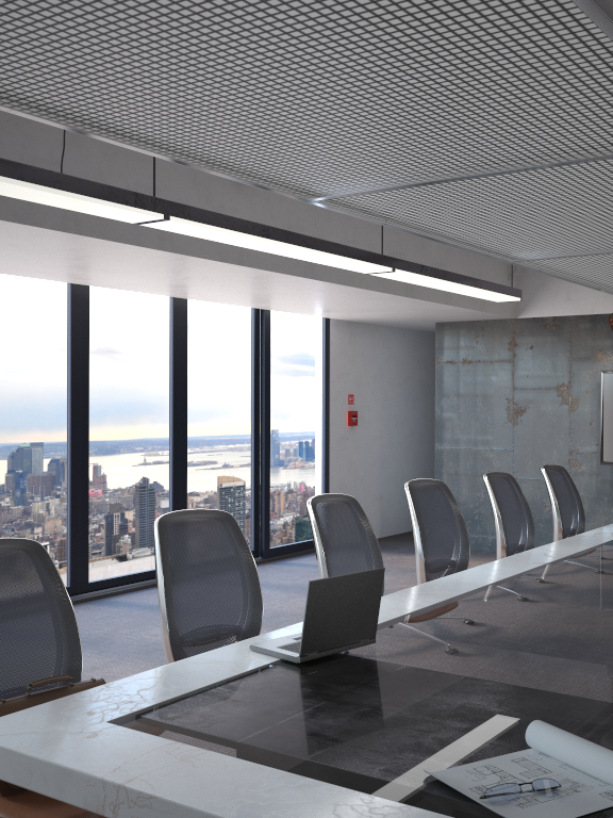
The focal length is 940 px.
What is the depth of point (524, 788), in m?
2.032
